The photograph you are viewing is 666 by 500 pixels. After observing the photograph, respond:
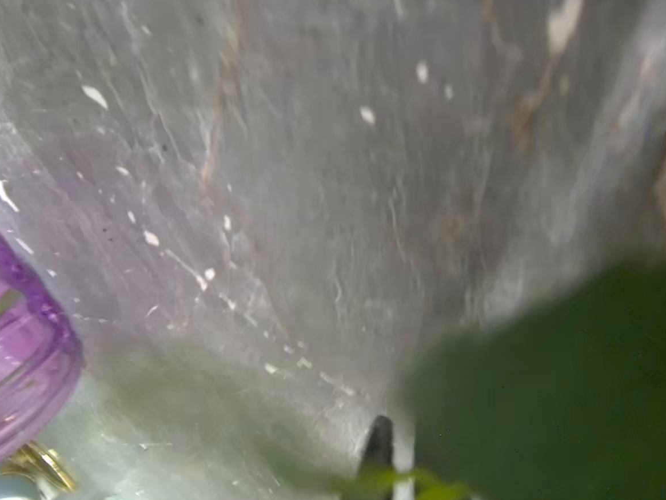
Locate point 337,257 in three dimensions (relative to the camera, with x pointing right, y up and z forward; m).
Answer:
(0.002, -0.001, 0.083)

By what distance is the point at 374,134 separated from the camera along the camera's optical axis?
6.4 centimetres

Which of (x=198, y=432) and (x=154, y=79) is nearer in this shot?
(x=154, y=79)

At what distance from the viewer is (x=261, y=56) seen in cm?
6.8

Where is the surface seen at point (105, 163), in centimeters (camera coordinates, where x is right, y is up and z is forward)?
(-5.7, 2.2, 11.2)

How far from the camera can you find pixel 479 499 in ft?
0.216

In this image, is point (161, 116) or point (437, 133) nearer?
point (437, 133)

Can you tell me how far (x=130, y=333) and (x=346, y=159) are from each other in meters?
0.126

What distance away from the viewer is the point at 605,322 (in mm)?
56

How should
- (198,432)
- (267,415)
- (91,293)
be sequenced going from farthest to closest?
(198,432) > (91,293) > (267,415)

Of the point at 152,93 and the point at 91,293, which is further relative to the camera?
the point at 91,293

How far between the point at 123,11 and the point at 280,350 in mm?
82

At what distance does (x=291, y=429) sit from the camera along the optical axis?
0.135m

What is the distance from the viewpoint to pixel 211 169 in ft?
0.297

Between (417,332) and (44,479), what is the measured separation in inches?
17.67

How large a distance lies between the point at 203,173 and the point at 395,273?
49mm

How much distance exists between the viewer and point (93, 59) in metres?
0.093

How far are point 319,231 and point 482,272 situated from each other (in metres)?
0.034

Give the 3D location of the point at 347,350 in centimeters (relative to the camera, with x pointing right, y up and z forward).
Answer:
(0.5, -2.3, 9.8)

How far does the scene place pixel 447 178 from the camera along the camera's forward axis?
0.060 m

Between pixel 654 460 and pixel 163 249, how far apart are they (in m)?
0.124

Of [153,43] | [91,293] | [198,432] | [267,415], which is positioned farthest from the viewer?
[198,432]

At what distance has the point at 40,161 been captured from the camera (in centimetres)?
12.9
